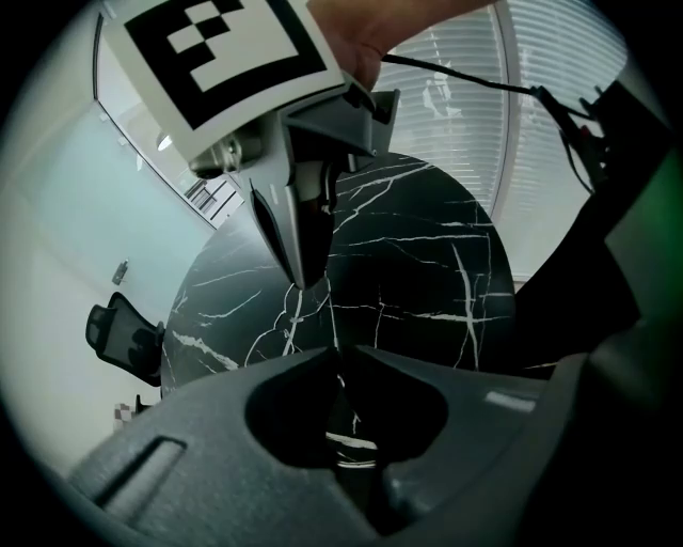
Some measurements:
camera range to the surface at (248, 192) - 11 cm
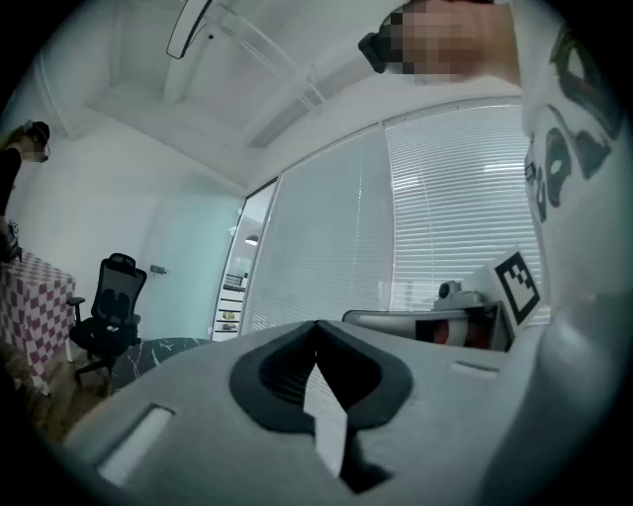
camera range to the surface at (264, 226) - 142 cm
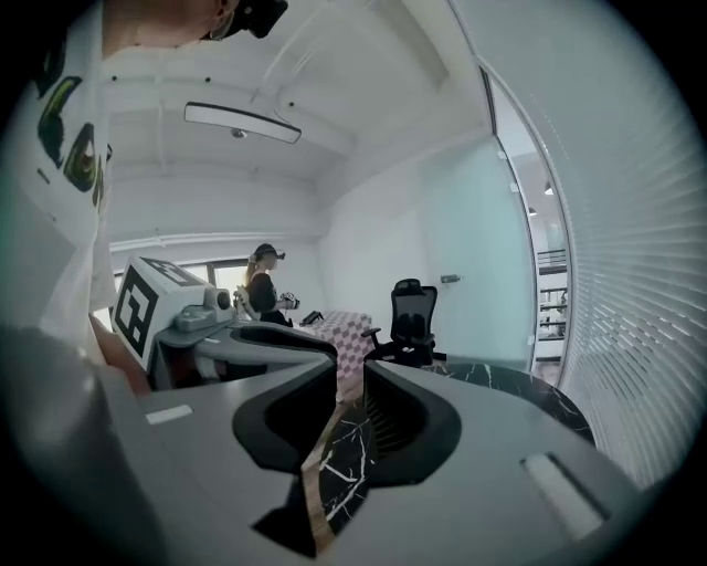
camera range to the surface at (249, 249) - 258 cm
